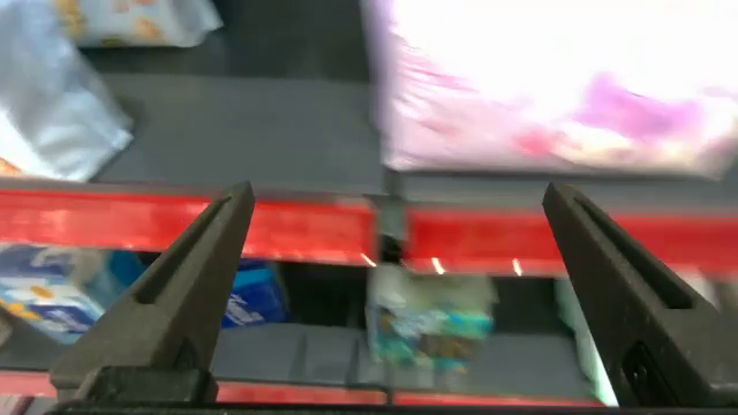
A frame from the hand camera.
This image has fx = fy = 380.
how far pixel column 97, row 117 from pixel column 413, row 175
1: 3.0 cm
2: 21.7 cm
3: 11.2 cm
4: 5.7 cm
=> 2: 21.7 cm
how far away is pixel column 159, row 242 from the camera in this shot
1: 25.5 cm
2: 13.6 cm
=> 1: 25.5 cm
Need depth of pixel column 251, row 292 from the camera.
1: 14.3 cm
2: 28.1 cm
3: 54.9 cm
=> 3: 54.9 cm
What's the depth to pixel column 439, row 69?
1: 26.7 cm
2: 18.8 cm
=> 2: 18.8 cm
